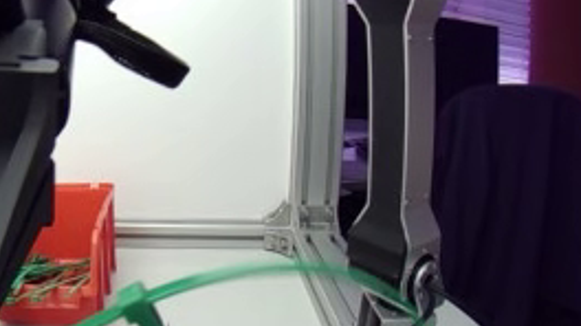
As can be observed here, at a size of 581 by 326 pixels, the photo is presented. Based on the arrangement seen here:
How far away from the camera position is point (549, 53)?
2.19 metres

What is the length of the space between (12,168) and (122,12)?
688mm

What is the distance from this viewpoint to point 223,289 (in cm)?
64.8

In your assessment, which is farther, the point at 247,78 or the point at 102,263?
the point at 247,78

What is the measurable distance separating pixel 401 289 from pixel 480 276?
77.7 centimetres

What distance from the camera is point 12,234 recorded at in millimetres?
105

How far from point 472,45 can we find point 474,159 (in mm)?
1047

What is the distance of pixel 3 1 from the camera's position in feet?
0.37

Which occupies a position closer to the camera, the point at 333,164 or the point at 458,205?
the point at 333,164

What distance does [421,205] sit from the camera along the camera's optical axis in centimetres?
42.7

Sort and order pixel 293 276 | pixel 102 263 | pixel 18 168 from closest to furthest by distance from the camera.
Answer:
pixel 18 168 → pixel 102 263 → pixel 293 276

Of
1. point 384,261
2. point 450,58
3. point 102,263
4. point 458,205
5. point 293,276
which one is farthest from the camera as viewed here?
point 450,58

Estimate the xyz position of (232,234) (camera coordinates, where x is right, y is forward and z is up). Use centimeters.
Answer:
(-9.3, 79.8, -11.5)

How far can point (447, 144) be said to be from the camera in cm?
100.7

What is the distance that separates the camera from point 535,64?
89.49 inches

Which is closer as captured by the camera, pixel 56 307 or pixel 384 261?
pixel 384 261

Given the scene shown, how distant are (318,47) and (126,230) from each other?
424mm

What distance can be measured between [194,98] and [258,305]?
34.2 centimetres

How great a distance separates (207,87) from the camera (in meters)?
0.78

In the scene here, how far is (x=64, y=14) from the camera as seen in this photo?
0.16 meters

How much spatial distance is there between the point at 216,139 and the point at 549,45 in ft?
6.73

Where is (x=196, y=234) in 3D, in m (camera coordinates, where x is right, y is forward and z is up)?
(-0.149, 0.787, -0.115)

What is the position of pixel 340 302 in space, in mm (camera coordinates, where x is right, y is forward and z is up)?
(63, 574, -162)
